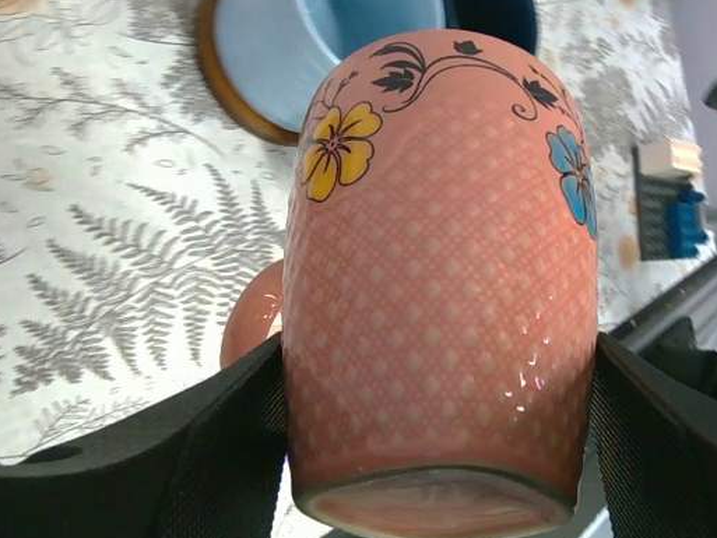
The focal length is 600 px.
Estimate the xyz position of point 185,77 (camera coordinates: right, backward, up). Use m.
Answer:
(-0.093, -0.347, 0.105)

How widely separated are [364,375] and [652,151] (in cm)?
61.0

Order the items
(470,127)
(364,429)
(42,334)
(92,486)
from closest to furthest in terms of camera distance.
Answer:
(92,486) < (364,429) < (470,127) < (42,334)

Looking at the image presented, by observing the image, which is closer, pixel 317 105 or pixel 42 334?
pixel 317 105

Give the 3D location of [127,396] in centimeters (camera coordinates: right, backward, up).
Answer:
(-11.3, -32.0, -6.3)

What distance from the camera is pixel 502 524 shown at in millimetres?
118

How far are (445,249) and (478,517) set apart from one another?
5.3 centimetres

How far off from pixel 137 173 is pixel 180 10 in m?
0.097

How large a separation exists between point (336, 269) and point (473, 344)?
3.1 centimetres

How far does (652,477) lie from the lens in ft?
0.307

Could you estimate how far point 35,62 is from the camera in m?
0.307

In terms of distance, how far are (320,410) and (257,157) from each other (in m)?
0.279

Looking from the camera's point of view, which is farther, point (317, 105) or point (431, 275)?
point (317, 105)

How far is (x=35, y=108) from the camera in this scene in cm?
30.5

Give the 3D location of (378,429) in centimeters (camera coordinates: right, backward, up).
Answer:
(0.4, -10.1, -2.7)

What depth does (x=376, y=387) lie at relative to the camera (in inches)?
4.08

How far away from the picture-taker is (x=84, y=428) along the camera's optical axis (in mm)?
309

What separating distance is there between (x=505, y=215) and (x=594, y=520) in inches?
20.65

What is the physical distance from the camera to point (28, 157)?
30.3 cm

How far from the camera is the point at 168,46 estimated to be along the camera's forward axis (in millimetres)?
342

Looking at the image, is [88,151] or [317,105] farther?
[88,151]

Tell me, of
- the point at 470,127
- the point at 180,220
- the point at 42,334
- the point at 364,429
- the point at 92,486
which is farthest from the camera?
the point at 180,220

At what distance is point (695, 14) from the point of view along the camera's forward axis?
0.723 meters
